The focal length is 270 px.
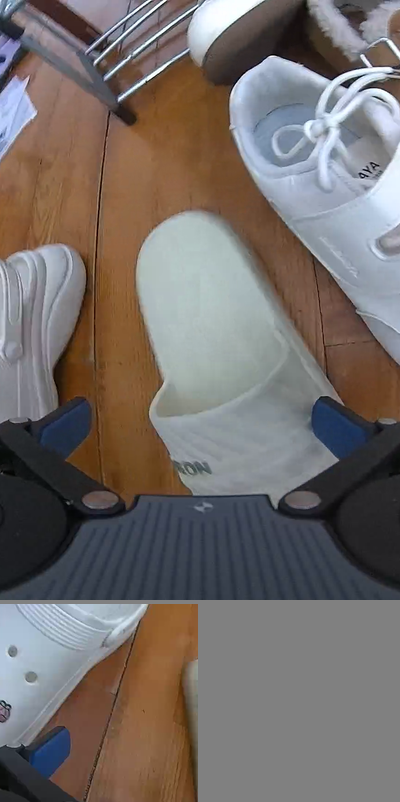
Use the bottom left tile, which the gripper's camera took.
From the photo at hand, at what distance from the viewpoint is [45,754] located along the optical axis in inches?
4.58

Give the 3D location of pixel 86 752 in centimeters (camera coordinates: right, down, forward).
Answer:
(-1.1, 4.3, 24.1)

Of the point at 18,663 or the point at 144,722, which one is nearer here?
the point at 18,663

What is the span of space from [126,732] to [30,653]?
0.426 feet

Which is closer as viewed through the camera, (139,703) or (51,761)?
(51,761)

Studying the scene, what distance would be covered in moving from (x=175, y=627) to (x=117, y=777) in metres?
0.210

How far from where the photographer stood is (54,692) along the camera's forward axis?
0.190m

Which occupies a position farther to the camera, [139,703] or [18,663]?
[139,703]

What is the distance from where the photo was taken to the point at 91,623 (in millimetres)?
171

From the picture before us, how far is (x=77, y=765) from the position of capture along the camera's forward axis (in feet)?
0.766

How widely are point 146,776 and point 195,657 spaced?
0.564ft

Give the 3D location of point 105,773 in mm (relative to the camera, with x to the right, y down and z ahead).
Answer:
(4, 62, 239)

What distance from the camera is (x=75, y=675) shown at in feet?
0.669

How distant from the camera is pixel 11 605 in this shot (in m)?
0.166

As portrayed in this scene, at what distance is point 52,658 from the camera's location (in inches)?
6.81

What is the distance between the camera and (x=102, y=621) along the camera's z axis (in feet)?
0.583

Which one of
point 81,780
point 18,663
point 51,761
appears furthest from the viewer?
point 81,780

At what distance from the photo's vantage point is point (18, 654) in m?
0.166

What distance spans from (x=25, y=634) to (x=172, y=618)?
0.242 m

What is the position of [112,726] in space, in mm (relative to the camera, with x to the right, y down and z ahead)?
(12, 22, 258)

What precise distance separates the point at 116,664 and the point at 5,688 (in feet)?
0.477

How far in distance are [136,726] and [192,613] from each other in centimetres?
20.7

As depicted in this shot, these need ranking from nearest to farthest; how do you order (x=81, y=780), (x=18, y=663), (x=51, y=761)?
1. (x=51, y=761)
2. (x=18, y=663)
3. (x=81, y=780)
